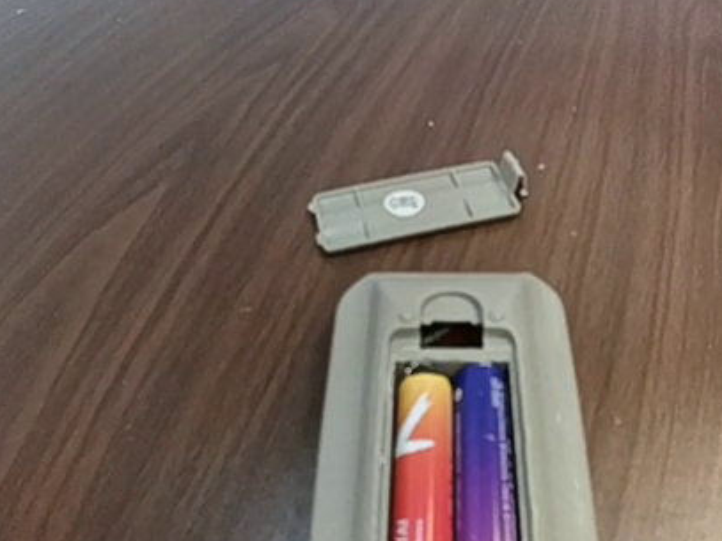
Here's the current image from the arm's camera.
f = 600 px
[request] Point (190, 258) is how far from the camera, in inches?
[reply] 6.5 in
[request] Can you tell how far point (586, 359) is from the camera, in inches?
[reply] 5.1 in
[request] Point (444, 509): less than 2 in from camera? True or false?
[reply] false
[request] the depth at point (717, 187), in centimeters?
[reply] 16.6 cm
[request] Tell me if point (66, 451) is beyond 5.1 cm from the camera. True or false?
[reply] true
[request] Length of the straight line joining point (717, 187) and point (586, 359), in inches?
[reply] 3.4 in
